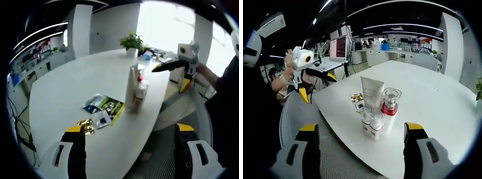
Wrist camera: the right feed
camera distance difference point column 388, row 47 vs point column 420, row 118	227 centimeters
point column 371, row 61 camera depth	299 centimeters
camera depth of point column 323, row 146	18 centimeters
